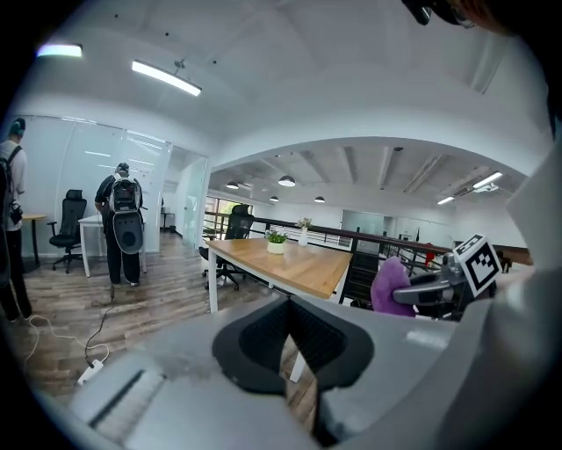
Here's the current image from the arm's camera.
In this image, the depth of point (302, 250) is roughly 119.2 cm.
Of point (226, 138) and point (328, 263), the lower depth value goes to point (328, 263).
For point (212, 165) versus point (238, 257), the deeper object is point (212, 165).
